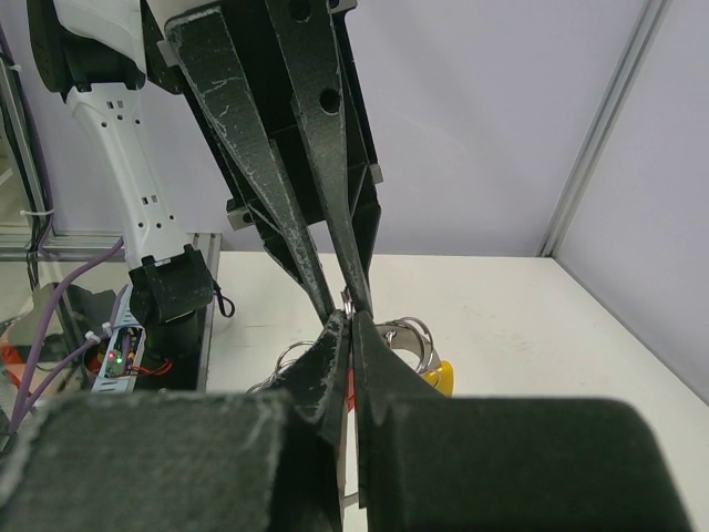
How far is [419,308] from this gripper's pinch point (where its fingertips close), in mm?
582

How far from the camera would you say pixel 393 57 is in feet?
2.327

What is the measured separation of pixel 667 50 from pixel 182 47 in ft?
2.841

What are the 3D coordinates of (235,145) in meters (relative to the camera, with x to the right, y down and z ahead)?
(-0.044, -0.045, 0.158)

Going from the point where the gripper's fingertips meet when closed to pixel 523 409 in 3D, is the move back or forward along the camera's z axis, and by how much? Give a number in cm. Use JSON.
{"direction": "back", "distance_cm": 11.6}

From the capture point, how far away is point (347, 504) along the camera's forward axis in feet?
0.257

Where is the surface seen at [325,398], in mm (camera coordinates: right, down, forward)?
(-5, 23, 76)

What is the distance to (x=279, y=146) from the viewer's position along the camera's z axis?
0.179 meters

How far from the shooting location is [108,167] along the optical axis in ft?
1.462

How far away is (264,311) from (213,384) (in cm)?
15.2

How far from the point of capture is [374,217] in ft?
0.663

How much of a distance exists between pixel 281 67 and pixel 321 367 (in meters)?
0.122

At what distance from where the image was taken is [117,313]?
0.606 metres

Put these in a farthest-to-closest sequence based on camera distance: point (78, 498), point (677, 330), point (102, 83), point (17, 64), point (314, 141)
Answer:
point (677, 330) → point (17, 64) → point (102, 83) → point (314, 141) → point (78, 498)

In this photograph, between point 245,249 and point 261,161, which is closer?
point 261,161

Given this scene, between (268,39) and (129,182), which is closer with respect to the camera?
(268,39)

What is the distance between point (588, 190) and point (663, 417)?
47.3cm

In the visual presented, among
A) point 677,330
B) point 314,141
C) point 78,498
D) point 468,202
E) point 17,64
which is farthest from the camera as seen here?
point 468,202

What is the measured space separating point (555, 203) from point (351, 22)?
1.876ft

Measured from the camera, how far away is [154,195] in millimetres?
468

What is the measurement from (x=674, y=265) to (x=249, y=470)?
85.5 cm

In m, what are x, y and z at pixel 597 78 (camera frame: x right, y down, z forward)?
(0.450, -0.356, 0.796)

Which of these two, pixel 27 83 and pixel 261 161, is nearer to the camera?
pixel 261 161

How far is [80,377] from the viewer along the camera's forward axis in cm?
52.7

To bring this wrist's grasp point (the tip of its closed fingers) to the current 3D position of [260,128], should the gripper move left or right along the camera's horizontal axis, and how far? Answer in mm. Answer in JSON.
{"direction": "left", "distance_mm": 33}

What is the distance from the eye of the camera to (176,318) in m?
0.509

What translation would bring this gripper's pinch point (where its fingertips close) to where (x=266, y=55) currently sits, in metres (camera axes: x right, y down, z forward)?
(-0.032, -0.098, 0.012)
